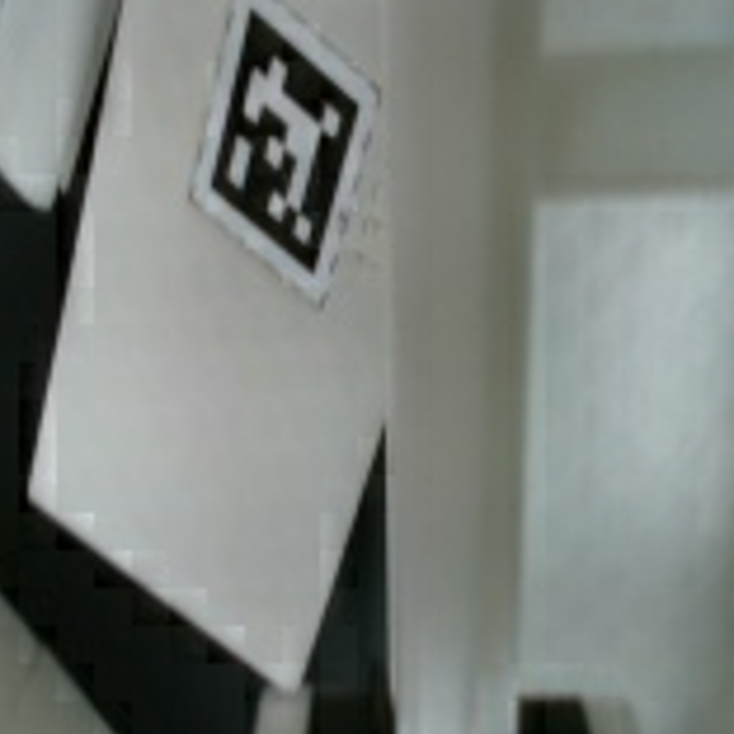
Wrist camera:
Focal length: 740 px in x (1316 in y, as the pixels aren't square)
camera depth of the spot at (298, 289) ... 13.6 centimetres
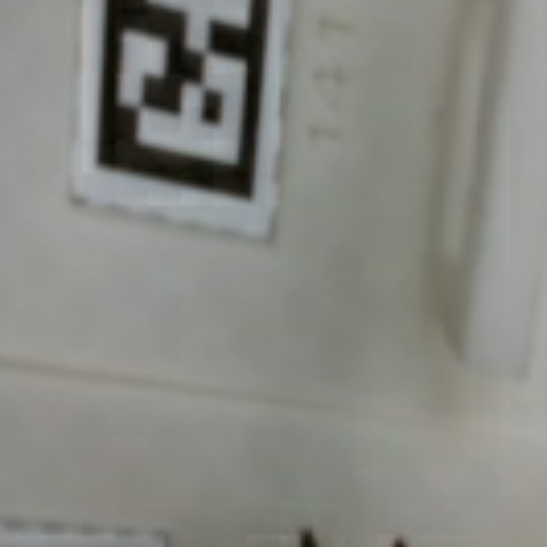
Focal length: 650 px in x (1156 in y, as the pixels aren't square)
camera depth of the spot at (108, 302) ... 8.9 centimetres
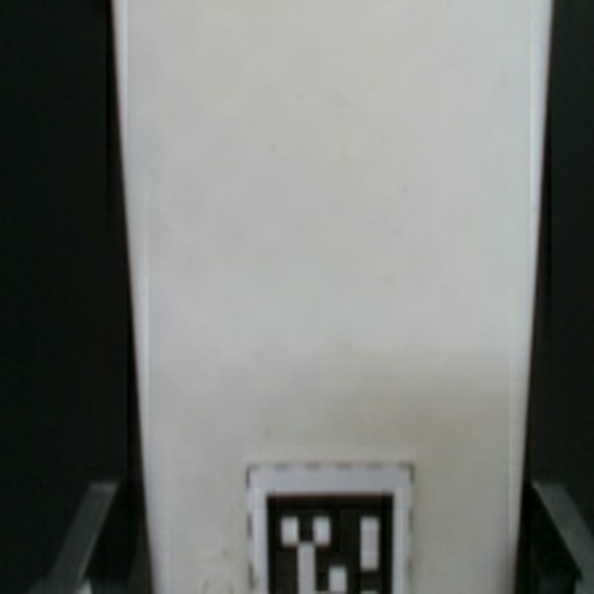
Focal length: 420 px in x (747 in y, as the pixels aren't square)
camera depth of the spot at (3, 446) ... 24.4 centimetres
